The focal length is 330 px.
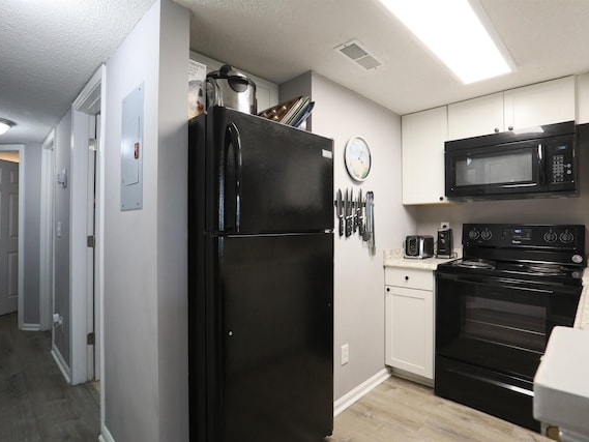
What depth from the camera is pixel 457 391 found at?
2249 mm

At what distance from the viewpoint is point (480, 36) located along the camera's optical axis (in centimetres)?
171

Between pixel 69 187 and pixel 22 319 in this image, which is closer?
pixel 69 187

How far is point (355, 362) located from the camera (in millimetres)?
2326

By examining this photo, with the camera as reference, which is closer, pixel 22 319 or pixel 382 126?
pixel 382 126

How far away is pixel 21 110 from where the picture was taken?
264 cm

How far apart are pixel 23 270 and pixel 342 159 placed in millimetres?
4040

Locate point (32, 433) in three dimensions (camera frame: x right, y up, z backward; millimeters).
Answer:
(-1577, -1278, -1947)

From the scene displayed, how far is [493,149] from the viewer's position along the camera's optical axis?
7.80ft

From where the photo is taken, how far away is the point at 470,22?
1589 mm

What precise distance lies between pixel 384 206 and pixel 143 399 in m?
2.09

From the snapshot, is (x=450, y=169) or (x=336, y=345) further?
(x=450, y=169)

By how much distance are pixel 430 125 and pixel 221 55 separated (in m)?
1.81

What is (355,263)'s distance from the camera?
7.73 feet

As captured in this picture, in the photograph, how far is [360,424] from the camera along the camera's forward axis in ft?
6.65

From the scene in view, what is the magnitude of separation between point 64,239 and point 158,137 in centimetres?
204

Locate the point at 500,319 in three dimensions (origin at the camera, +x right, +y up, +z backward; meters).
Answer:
(1.34, -0.64, -2.13)

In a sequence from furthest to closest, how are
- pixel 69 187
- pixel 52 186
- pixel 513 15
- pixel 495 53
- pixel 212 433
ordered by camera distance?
pixel 52 186 > pixel 69 187 > pixel 495 53 > pixel 513 15 > pixel 212 433

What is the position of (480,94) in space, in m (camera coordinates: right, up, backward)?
(1.40, 0.95, -2.46)

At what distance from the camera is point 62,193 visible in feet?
9.26

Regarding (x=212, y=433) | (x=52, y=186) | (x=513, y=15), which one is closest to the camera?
(x=212, y=433)

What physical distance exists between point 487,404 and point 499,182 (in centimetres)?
150

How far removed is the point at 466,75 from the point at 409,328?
6.05ft
